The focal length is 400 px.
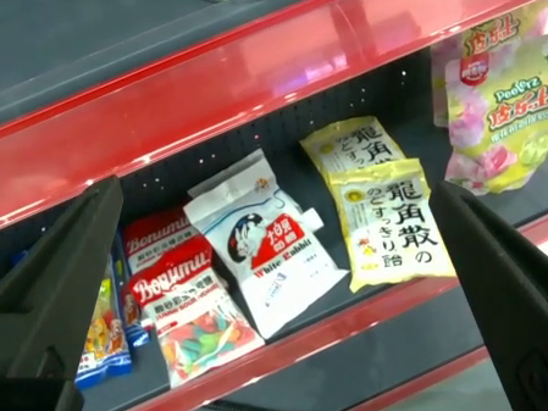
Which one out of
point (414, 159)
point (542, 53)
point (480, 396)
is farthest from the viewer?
point (480, 396)

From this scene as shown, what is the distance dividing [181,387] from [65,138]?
40.1 centimetres

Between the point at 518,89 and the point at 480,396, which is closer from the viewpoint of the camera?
the point at 518,89

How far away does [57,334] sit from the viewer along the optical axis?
82 mm

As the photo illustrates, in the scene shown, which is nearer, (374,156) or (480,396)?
(374,156)

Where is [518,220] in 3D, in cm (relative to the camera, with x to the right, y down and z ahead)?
(32.1, 2.0, 55.5)

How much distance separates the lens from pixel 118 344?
491 millimetres

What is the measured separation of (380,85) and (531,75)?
0.22 metres

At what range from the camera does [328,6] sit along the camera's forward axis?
18.1 cm

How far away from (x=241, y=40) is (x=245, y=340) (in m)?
0.40

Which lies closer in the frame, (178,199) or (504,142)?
(504,142)

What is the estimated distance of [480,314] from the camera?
10.8 centimetres

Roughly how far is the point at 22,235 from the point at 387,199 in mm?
528

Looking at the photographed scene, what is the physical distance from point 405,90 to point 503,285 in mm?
637

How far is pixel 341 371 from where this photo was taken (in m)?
0.82

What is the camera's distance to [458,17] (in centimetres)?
20.3

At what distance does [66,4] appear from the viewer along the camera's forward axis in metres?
0.22

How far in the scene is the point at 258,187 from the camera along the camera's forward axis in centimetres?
57.2

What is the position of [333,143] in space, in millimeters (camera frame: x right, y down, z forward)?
(91, -95, 638)

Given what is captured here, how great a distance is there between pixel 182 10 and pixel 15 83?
3.28 inches

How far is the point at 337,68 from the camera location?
19.2 cm

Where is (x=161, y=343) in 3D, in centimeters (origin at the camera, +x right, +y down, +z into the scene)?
(-14.1, 17.3, 49.4)

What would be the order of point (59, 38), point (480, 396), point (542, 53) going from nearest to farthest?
point (59, 38) → point (542, 53) → point (480, 396)
